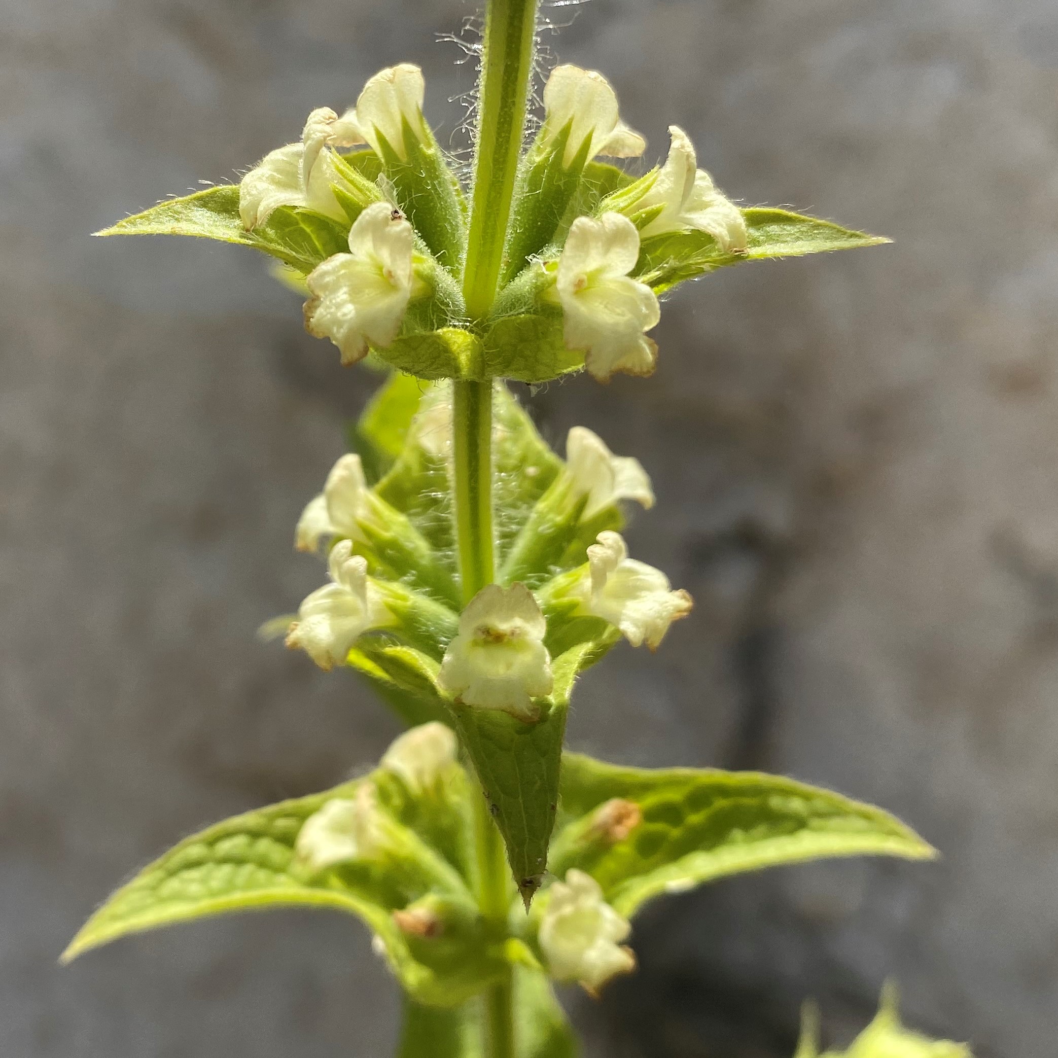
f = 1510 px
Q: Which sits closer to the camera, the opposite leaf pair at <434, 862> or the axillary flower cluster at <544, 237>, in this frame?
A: the axillary flower cluster
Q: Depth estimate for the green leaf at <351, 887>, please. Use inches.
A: 5.0in
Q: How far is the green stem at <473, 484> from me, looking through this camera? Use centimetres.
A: 10.8cm
